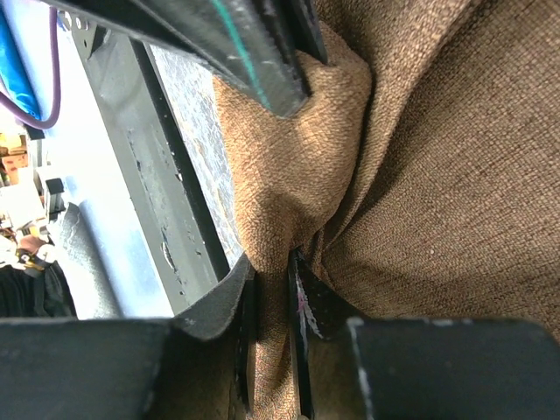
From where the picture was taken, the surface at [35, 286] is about 88 centimetres away.
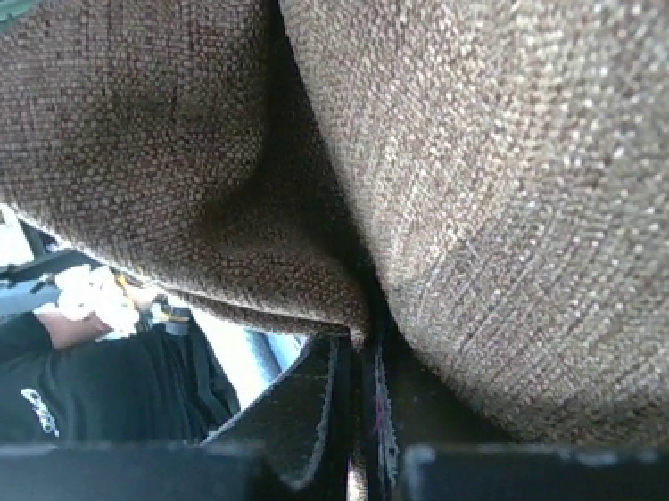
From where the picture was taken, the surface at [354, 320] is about 12 centimetres away.
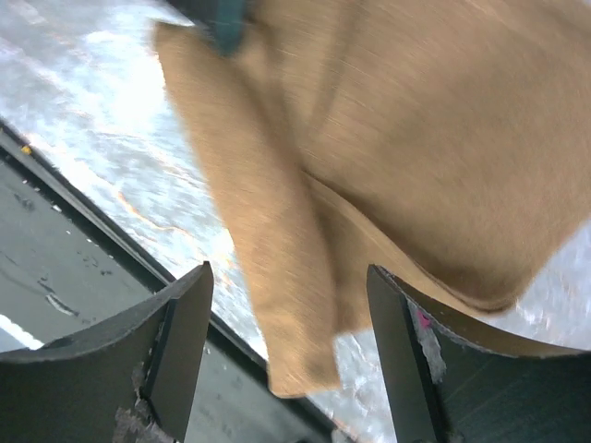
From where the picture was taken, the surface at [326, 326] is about 22 centimetres away.
